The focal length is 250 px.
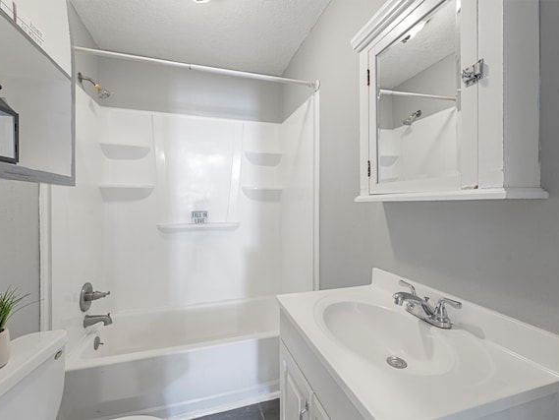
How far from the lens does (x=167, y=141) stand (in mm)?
2173

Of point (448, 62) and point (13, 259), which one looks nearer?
point (448, 62)

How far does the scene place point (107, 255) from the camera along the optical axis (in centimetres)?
202

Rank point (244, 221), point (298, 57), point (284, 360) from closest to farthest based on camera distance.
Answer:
point (284, 360) < point (298, 57) < point (244, 221)

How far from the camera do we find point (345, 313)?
3.22ft

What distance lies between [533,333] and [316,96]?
5.16ft

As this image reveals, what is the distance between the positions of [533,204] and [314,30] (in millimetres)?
1694

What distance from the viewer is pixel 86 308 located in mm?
1623

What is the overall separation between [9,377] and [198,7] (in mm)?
1931

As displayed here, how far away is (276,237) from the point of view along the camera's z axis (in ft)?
8.27

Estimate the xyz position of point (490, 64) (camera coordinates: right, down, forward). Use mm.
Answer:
(498, -344, 605)

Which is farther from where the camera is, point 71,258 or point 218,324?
point 218,324

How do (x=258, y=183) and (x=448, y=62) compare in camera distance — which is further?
(x=258, y=183)

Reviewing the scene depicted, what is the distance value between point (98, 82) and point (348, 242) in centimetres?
229

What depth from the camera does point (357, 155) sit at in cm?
132

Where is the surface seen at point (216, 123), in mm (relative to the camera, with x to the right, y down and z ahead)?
(-584, -797, 2301)

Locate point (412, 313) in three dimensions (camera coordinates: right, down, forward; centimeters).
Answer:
(47, 36, 90)

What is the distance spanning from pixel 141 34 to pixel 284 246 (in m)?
2.01

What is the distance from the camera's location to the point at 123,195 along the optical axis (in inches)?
81.4

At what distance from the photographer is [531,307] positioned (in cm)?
64

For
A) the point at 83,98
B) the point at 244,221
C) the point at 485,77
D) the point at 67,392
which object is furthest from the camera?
the point at 244,221

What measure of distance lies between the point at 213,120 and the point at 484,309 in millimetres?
2259

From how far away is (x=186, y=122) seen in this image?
222cm
